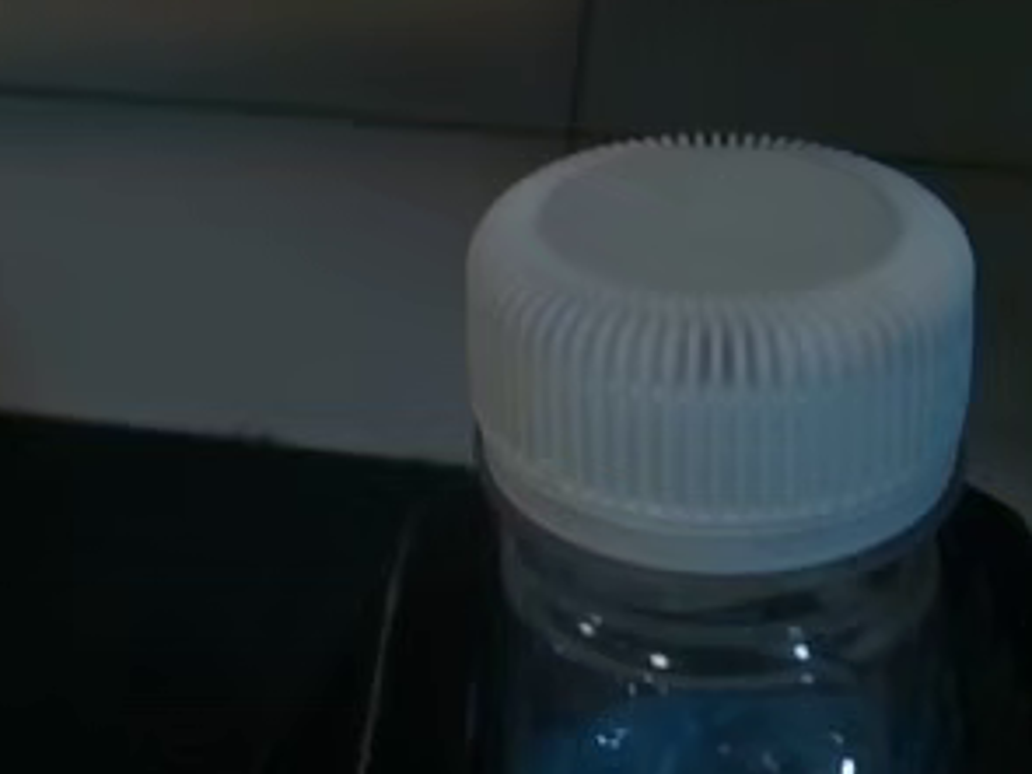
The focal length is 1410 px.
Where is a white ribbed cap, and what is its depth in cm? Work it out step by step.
Position in the image: (722, 330)
Edge pixels: (470, 357), (970, 357)
Apparent size = 970 - 470 = 500 px
True size ≈ 2.6 cm
Depth = focal length · true size / apparent size = 1410 · 2.6 / 500 = 7.3 cm
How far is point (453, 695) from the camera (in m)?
0.07
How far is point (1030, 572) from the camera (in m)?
0.07
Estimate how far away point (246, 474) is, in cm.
57.6
